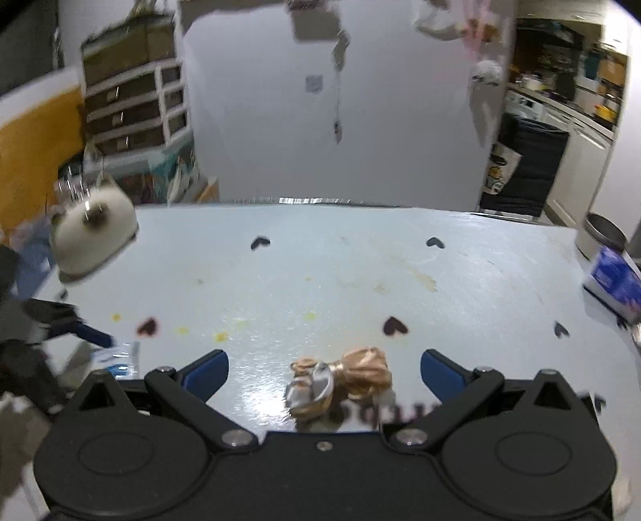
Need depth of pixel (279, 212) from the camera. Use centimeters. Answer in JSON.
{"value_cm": 47.9}
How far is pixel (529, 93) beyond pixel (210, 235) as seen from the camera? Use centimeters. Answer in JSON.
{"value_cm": 135.0}
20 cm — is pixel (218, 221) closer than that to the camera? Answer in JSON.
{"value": false}
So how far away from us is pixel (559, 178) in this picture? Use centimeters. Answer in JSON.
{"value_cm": 164.6}
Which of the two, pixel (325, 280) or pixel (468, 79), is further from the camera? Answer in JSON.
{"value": "pixel (468, 79)"}
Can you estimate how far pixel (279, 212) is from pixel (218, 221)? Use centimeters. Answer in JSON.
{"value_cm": 10.2}
